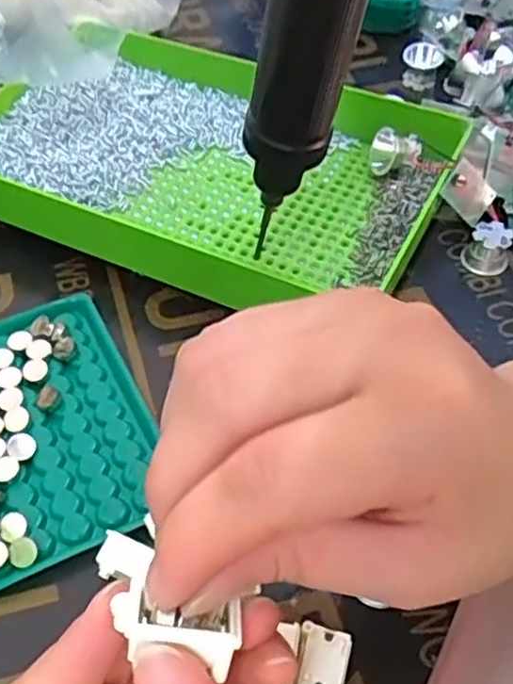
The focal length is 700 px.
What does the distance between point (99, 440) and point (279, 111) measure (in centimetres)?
15.0

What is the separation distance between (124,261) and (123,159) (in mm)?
75

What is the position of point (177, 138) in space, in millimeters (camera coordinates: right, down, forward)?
(-45, -113, 401)

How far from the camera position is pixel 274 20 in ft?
0.820

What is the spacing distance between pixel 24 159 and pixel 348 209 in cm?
17.1

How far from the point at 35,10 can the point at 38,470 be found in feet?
0.900

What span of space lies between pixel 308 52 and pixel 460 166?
121 mm

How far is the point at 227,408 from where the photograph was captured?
0.143m

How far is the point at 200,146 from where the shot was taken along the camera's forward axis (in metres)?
0.401

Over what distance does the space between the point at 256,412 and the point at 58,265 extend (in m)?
0.249

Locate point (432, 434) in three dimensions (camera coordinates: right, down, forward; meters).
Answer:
(0.033, 0.018, 0.133)

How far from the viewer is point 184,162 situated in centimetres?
39.5

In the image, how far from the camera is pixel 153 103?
1.363 feet

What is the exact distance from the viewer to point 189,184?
0.386 metres

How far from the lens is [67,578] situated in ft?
0.841

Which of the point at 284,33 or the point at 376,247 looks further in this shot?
the point at 376,247

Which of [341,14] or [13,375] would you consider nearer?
[341,14]

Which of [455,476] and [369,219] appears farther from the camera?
[369,219]

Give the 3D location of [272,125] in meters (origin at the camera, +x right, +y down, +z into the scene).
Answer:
(0.006, -0.083, 0.280)

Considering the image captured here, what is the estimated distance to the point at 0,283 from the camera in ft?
1.152

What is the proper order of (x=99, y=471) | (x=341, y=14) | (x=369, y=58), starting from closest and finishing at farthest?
1. (x=341, y=14)
2. (x=99, y=471)
3. (x=369, y=58)

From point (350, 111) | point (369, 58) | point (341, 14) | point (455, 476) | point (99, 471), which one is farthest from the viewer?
point (369, 58)

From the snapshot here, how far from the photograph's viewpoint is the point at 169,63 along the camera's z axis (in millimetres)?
430
